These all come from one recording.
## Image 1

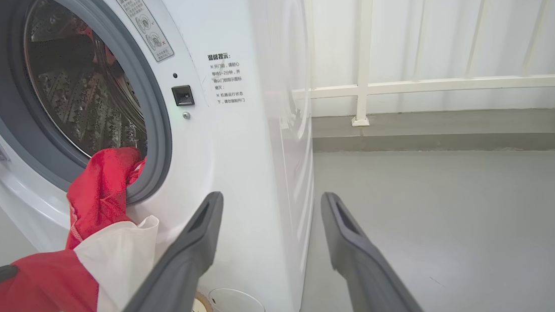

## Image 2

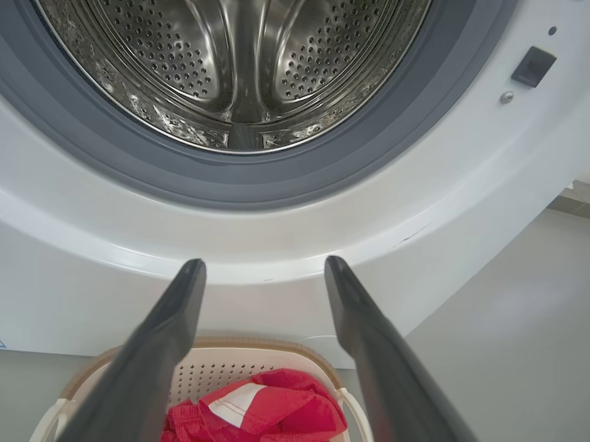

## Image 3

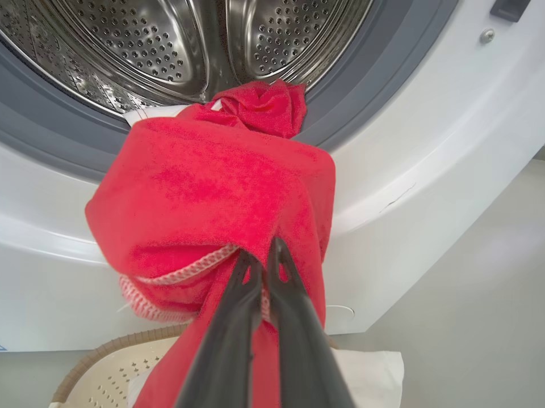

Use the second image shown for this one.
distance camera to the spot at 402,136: 23.6 cm
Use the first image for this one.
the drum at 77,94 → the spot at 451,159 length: 109.4 cm
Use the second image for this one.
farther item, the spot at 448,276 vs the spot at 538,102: the spot at 448,276
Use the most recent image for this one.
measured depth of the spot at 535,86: 18.2 cm
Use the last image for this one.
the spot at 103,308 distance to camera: 26.8 cm
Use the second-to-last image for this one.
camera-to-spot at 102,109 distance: 23.3 cm
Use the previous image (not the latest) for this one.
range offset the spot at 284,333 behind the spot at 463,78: 9.7 cm
